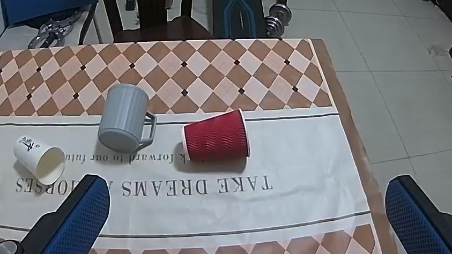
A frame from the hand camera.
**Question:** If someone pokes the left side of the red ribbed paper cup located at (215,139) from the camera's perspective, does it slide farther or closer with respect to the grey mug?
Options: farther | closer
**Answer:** farther

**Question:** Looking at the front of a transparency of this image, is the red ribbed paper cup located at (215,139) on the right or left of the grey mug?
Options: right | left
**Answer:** right

